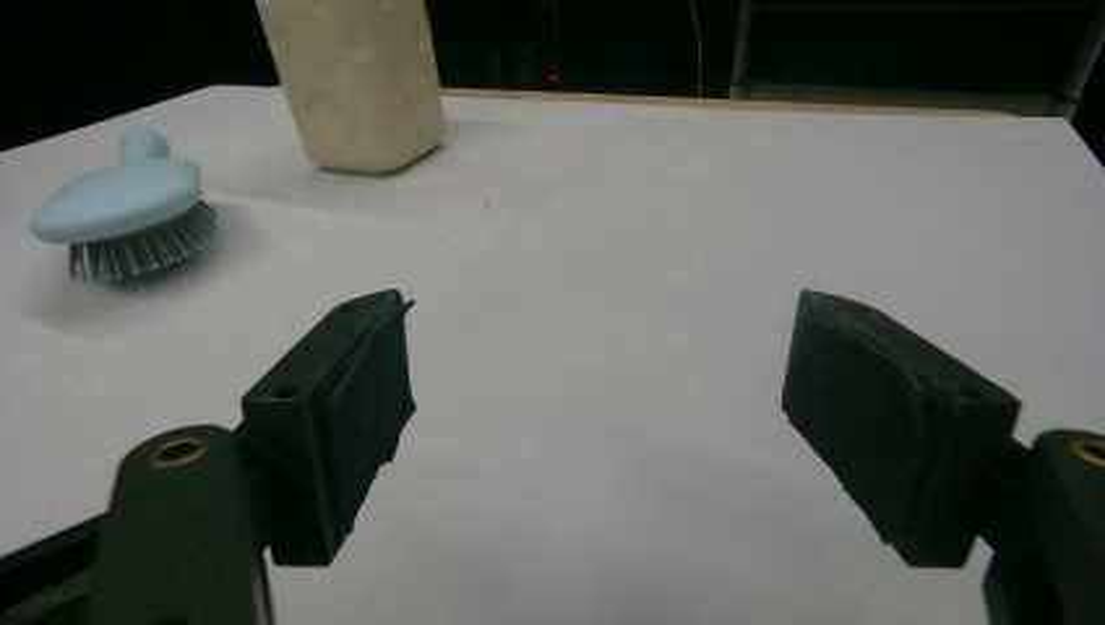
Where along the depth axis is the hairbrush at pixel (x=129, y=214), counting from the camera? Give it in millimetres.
248 millimetres

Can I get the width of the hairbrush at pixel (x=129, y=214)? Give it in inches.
3.1 inches

